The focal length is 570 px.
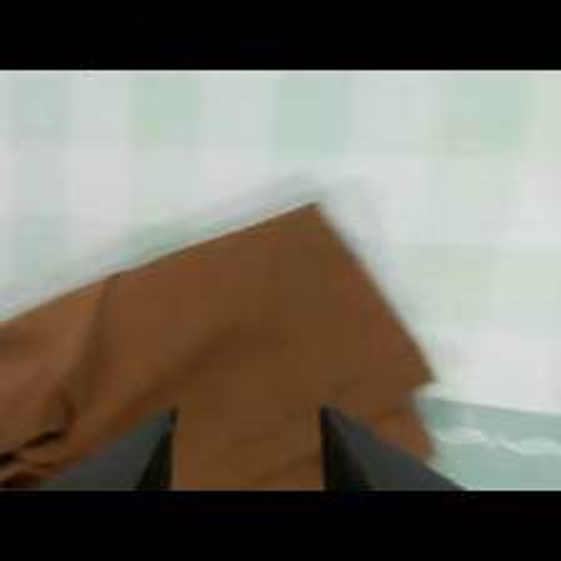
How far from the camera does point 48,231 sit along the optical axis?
0.345 metres

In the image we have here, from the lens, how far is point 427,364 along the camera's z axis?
11.59 inches

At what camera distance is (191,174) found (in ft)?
1.005

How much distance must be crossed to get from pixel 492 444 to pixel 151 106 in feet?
0.823

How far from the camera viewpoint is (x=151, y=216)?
32.1 centimetres

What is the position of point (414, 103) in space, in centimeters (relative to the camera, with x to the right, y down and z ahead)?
(7.8, -9.5, 26.3)

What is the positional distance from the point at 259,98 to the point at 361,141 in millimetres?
55

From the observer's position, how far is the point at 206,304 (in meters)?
0.298

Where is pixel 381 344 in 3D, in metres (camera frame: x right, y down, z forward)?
(0.071, 0.017, 0.294)

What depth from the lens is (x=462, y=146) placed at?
26.2cm

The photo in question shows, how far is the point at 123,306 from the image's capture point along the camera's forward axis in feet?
1.010

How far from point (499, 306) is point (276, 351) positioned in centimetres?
11.1

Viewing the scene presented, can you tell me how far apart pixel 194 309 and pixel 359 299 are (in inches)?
3.35

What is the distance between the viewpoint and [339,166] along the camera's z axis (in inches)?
11.08

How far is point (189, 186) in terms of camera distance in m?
0.309

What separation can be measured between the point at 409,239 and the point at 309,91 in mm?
87

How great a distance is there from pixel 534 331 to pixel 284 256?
12.6cm

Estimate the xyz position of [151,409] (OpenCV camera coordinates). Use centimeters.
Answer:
(-5.0, 5.3, 31.1)
